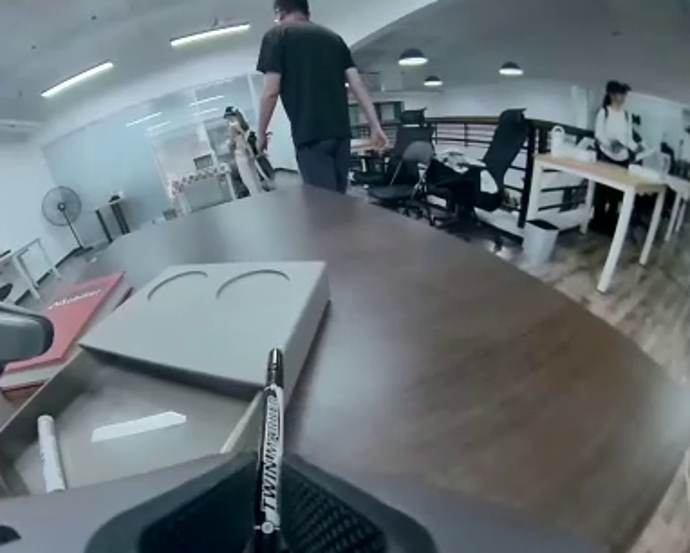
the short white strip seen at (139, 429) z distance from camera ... 157mm
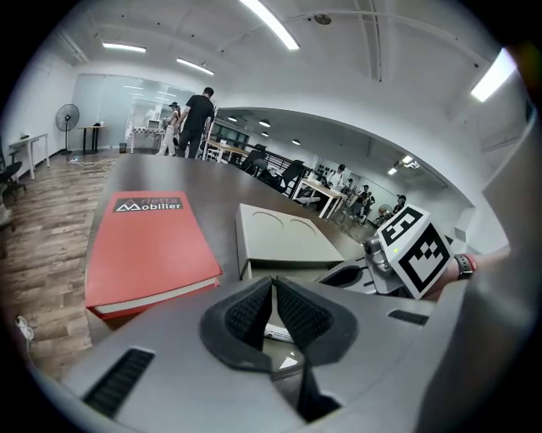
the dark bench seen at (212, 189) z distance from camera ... 455mm
